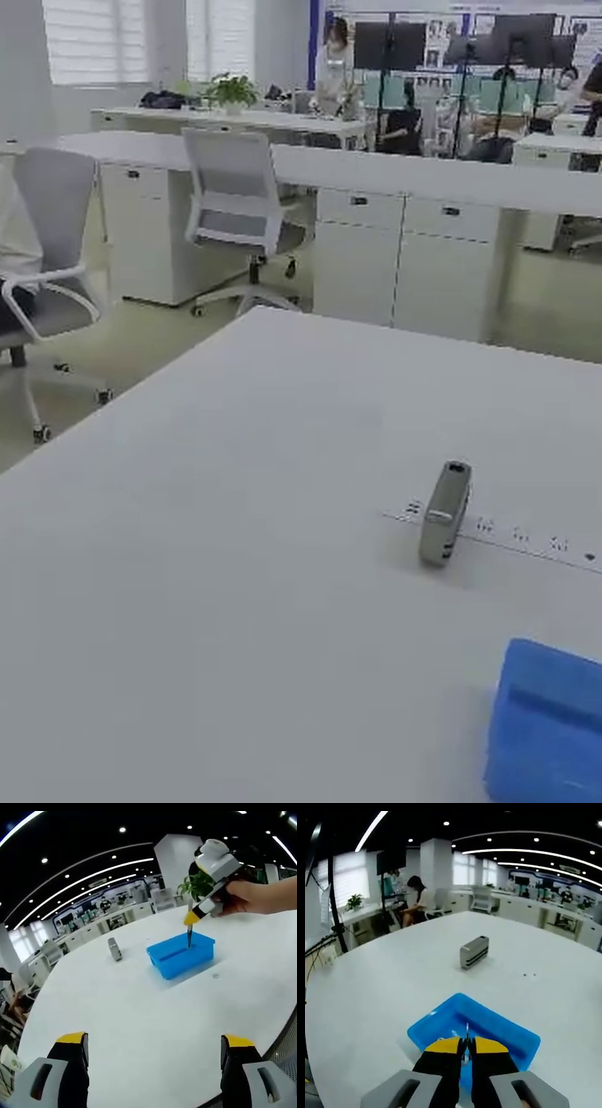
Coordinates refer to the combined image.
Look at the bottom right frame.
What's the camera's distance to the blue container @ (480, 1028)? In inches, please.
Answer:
About 9.3 in.
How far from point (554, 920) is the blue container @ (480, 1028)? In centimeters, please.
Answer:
About 450.9 cm.
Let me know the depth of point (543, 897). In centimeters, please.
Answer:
About 401.0 cm.
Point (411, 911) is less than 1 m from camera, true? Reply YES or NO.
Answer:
NO.
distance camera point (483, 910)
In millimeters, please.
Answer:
About 2781 mm.
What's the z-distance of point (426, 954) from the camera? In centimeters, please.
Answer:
About 49.8 cm.
